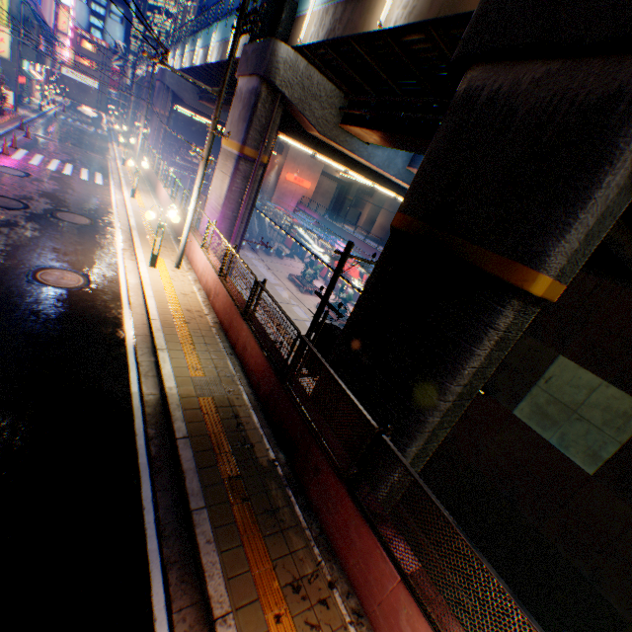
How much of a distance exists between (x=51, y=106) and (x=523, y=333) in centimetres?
5971

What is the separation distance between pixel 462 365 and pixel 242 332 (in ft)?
18.1

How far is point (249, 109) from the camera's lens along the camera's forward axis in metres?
14.2

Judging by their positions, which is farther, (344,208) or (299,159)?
(344,208)

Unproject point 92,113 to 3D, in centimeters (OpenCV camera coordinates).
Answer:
(-4216, -3825, 5956)

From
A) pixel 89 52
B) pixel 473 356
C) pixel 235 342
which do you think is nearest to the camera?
pixel 473 356

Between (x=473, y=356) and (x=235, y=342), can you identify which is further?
(x=235, y=342)

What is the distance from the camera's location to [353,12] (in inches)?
396

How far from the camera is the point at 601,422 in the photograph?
1098 centimetres

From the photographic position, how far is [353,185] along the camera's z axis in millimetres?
55375

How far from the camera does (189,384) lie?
708cm

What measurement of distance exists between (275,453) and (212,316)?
5.30 metres

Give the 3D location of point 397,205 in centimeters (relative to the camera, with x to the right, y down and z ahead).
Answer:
(1580, -2135, 6128)

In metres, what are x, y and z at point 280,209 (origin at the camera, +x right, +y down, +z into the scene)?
(-3.84, -11.63, 34.62)

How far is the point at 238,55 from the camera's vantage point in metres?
18.3

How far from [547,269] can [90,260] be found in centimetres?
1260

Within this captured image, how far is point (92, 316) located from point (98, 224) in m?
7.63

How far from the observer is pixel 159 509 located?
4812 mm

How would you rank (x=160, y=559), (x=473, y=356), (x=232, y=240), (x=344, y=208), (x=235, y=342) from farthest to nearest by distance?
(x=344, y=208)
(x=232, y=240)
(x=235, y=342)
(x=473, y=356)
(x=160, y=559)

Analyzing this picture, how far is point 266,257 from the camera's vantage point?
42062 millimetres

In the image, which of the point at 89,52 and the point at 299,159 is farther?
the point at 89,52

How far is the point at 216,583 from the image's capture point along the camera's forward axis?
4.12 metres

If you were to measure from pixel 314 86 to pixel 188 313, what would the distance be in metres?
11.8
